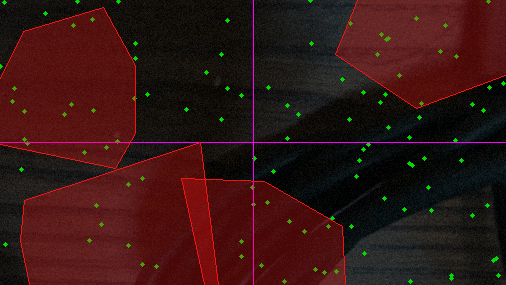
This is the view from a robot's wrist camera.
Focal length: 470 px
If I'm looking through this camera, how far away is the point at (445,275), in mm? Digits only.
97
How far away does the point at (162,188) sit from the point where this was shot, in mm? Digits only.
85
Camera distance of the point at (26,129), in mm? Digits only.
79
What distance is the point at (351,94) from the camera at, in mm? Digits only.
81
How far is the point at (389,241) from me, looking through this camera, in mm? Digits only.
92
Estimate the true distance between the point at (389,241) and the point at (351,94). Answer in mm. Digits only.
33
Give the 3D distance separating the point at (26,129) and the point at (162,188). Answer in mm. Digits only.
24
